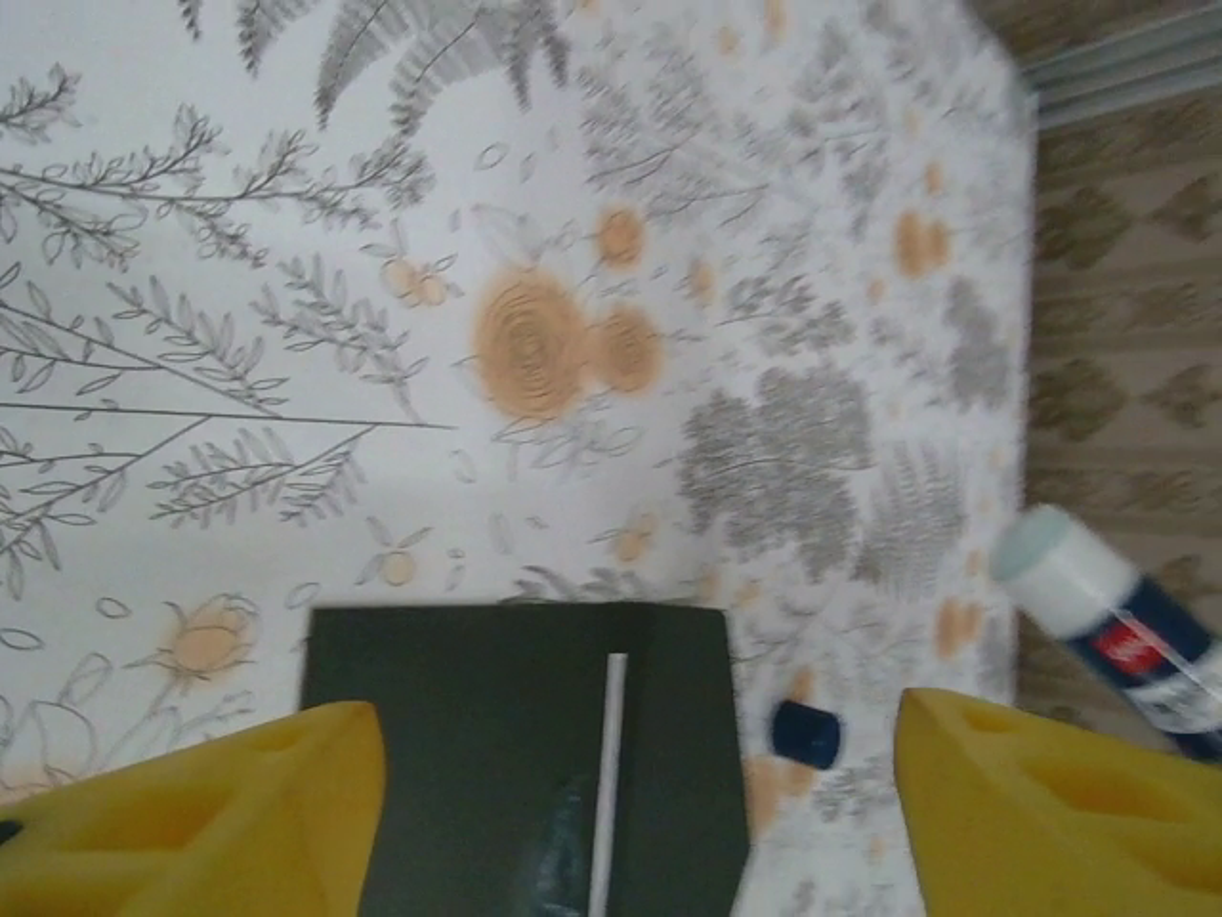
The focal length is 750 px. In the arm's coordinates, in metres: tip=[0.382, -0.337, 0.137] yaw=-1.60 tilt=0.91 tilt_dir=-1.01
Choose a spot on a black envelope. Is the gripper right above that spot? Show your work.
Black envelope: at (489, 696)
Where the gripper would land: (264, 611)
Error right in the picture ≈ 0.064 m
Error up in the picture ≈ -0.034 m
Picture right, in the arm's axes = (cos(yaw), sin(yaw)) = (cos(-1.60), sin(-1.60)) = (-0.029, -1.000)
Picture up, in the arm's axes = (-sin(yaw), cos(yaw)) = (1.000, -0.029)
Move = error right × picture right + error up × picture up = 0.064 × (-0.029, -1.000) + (-0.034) × (1.000, -0.029) = (-0.036, -0.063) m
New position = tip + move = (0.382, -0.337) + (-0.036, -0.063) = (0.346, -0.400) m
Distance to move = √((-0.036)² + (-0.063)²) = 0.073 m
Lined up (within 0.02 m)? 0.073 ≥ 0.02, so no
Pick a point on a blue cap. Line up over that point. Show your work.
Blue cap: at (804, 730)
Where the gripper would land: (264, 611)
Error right in the picture ≈ 0.218 m
Error up in the picture ≈ -0.083 m
Picture right, in the arm's axes = (cos(yaw), sin(yaw)) = (cos(-1.60), sin(-1.60)) = (-0.029, -1.000)
Picture up, in the arm's axes = (-sin(yaw), cos(yaw)) = (1.000, -0.029)
Move = error right × picture right + error up × picture up = 0.218 × (-0.029, -1.000) + (-0.083) × (1.000, -0.029) = (-0.089, -0.216) m
New position = tip + move = (0.382, -0.337) + (-0.089, -0.216) = (0.293, -0.553) m
Distance to move = √((-0.089)² + (-0.216)²) = 0.234 m
Lined up already (within 0.02 m)? 0.234 ≥ 0.02, so no
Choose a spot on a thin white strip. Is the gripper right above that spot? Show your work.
Thin white strip: at (617, 663)
Where the gripper would land: (264, 611)
Error right in the picture ≈ 0.117 m
Error up in the picture ≈ -0.036 m
Picture right, in the arm's axes = (cos(yaw), sin(yaw)) = (cos(-1.60), sin(-1.60)) = (-0.029, -1.000)
Picture up, in the arm's axes = (-sin(yaw), cos(yaw)) = (1.000, -0.029)
Move = error right × picture right + error up × picture up = 0.117 × (-0.029, -1.000) + (-0.036) × (1.000, -0.029) = (-0.039, -0.116) m
New position = tip + move = (0.382, -0.337) + (-0.039, -0.116) = (0.343, -0.453) m
Distance to move = √((-0.039)² + (-0.116)²) = 0.122 m
Lined up (within 0.02 m)? 0.122 ≥ 0.02, so no
